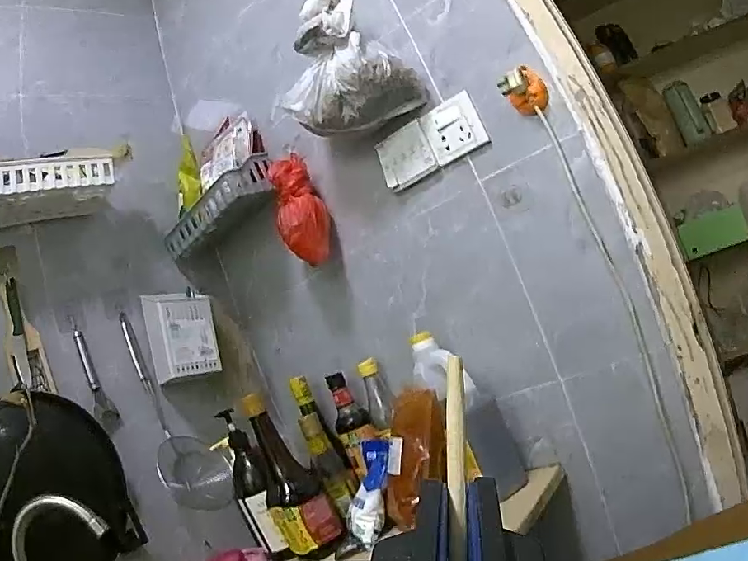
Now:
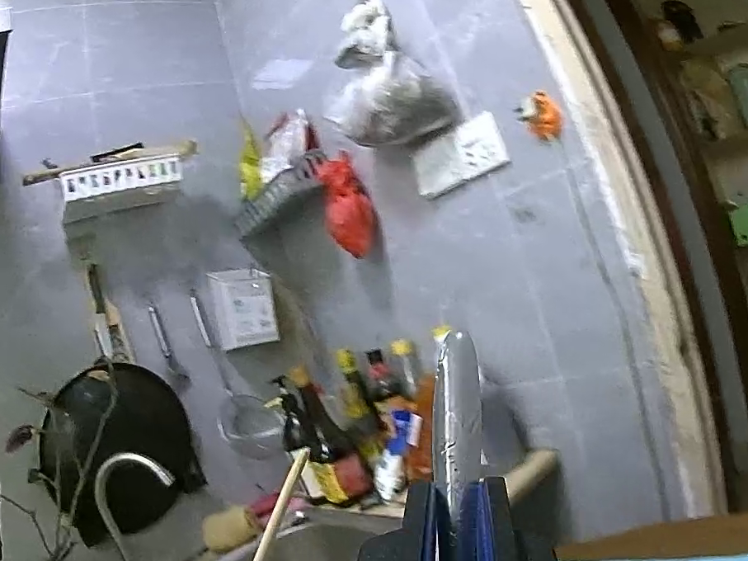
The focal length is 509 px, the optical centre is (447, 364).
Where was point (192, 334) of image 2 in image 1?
[122, 366]
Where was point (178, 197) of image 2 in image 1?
[108, 211]
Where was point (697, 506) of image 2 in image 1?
[725, 502]
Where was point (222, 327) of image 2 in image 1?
[157, 357]
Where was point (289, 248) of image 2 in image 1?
[229, 272]
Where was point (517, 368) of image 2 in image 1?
[510, 374]
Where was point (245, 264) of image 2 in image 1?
[181, 288]
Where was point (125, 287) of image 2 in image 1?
[47, 309]
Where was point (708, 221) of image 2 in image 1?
hidden
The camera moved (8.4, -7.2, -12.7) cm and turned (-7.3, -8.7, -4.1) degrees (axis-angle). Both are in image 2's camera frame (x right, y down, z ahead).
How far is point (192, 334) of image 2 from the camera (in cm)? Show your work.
Match in image 1: (122, 366)
Lens distortion: too large to triangulate
Estimated depth ~ 93.8 cm
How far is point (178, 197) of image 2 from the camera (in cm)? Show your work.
Match in image 1: (108, 211)
Lens distortion: too large to triangulate
Estimated depth ~ 94.5 cm
